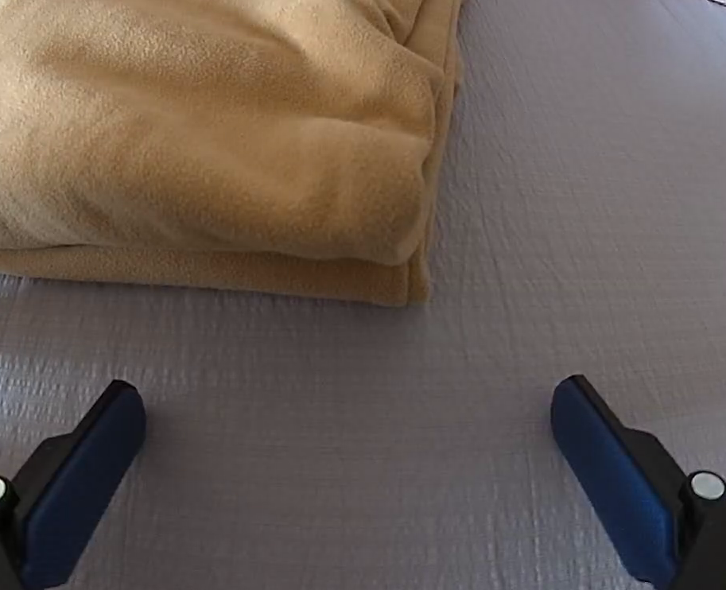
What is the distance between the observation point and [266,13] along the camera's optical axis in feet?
0.44

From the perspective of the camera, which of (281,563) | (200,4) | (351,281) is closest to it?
(281,563)

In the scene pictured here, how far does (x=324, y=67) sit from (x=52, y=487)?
0.385 feet

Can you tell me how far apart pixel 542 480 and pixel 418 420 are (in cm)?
3.4

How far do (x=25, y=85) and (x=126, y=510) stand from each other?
120mm

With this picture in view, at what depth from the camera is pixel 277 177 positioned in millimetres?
95

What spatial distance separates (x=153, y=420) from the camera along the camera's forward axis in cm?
11.0

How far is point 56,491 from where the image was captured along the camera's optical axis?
2.66 inches

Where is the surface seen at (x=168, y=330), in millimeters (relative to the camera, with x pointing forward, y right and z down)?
(121, -51, 10)

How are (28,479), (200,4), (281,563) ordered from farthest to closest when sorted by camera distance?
1. (200,4)
2. (281,563)
3. (28,479)

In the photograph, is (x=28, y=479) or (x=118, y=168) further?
(x=118, y=168)

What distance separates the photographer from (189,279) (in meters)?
0.12

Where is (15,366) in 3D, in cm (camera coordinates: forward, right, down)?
(11.3, -9.9, 2.3)

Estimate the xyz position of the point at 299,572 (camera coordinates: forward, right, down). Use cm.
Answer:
(9.4, -1.3, 6.1)

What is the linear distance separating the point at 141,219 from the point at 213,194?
2.0 centimetres

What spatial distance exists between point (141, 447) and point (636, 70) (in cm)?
25.5

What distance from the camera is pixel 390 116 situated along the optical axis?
4.45 inches

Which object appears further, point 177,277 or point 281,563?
point 177,277

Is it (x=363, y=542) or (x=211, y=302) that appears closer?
(x=363, y=542)

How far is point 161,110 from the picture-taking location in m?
0.11

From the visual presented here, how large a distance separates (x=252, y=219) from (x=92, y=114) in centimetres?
5.4

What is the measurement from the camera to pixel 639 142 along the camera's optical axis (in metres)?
0.17

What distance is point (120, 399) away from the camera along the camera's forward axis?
0.10 meters
